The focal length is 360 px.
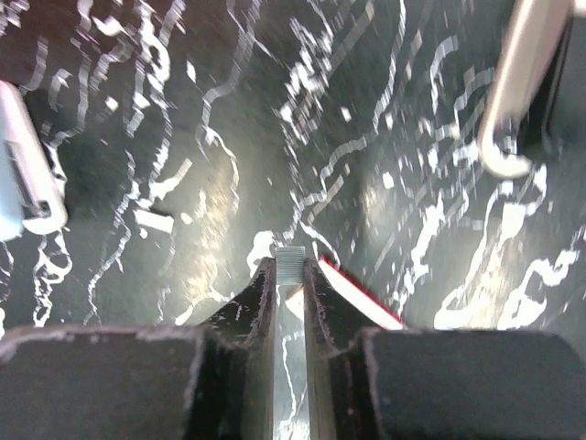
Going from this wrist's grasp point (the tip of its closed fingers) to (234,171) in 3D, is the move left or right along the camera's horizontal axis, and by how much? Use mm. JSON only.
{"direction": "left", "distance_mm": 39}

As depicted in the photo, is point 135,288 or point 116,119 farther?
point 135,288

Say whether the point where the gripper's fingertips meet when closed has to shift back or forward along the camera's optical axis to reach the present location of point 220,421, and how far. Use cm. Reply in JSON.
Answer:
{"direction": "back", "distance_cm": 10.0}

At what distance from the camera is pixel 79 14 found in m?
0.230

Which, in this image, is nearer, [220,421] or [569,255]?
[220,421]

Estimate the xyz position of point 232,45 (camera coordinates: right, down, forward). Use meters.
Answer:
(-0.040, -0.111, 0.222)

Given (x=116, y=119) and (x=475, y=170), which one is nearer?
(x=475, y=170)

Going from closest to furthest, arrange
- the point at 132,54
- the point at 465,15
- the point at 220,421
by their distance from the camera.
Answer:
the point at 220,421
the point at 465,15
the point at 132,54

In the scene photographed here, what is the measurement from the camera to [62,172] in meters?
0.251

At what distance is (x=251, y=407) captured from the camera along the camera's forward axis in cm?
6.0

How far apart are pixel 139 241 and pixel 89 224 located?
0.130 feet

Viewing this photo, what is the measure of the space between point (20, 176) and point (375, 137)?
23.6 cm

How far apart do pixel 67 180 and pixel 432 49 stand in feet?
0.841

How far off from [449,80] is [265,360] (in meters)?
0.202

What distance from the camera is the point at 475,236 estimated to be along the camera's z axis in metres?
0.225

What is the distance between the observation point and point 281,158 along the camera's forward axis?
231mm

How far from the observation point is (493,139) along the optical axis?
213 mm

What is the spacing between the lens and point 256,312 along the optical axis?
91mm

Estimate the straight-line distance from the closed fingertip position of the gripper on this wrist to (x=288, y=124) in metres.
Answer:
0.113

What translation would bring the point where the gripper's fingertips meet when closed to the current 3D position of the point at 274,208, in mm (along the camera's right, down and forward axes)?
(-13, -29, 88)

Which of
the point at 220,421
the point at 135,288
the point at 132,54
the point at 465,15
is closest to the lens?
the point at 220,421

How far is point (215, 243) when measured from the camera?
0.809 ft

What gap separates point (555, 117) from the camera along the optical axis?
0.681 ft

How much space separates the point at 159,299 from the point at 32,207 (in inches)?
4.23

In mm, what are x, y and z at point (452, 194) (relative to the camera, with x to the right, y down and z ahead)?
(97, -18, 222)

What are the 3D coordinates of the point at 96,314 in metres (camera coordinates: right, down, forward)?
(-0.151, 0.068, 0.268)

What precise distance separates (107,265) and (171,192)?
75mm
